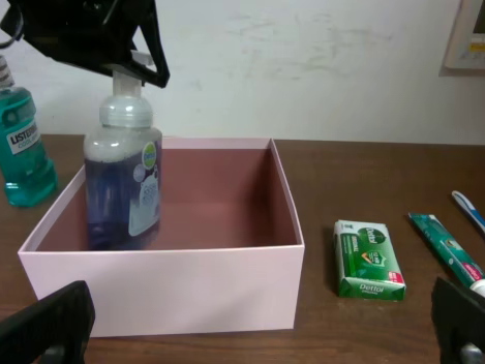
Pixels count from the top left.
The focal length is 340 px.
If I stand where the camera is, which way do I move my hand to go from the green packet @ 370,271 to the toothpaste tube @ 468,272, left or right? right
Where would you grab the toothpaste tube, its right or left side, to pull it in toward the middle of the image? left
